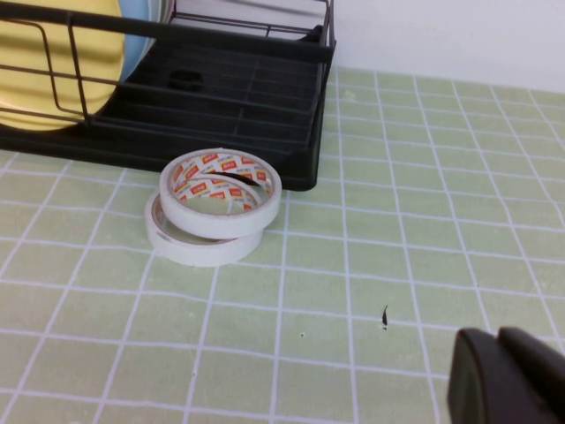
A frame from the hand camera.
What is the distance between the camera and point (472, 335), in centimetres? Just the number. 10.9
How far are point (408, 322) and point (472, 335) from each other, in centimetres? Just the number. 28.0
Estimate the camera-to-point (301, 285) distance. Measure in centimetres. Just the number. 39.3
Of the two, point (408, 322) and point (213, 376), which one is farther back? point (408, 322)
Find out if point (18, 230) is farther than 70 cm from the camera No
